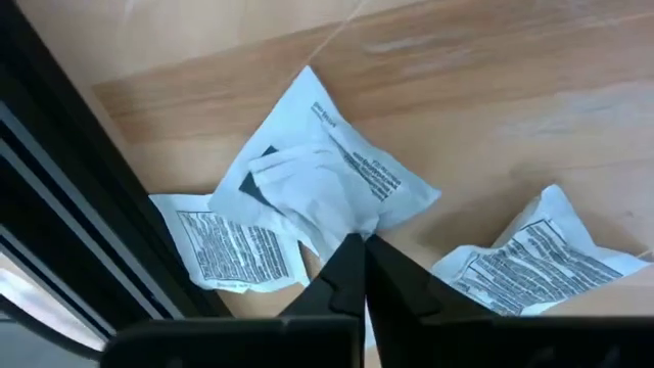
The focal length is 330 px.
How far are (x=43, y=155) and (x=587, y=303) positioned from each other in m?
0.178

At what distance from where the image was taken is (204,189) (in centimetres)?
11.7

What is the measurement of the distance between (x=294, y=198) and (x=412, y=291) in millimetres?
50

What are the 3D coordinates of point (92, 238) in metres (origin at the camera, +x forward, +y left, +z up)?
(0.117, 0.085, -0.018)

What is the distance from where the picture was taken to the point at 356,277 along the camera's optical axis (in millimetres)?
74

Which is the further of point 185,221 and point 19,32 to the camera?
point 185,221

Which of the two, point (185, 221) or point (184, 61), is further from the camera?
point (185, 221)

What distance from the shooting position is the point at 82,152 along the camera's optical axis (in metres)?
0.105

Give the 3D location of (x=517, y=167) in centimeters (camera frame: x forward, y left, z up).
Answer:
(8.7, -5.0, 0.5)

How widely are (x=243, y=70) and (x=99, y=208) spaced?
0.224 ft

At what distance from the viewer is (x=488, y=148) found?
8.6cm

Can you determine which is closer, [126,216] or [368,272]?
[368,272]

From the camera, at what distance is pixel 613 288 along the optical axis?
10.4 cm

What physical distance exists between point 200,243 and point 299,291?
0.151 ft

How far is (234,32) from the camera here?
0.272ft

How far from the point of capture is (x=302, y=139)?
0.095 metres

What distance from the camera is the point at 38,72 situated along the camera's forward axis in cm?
9.4
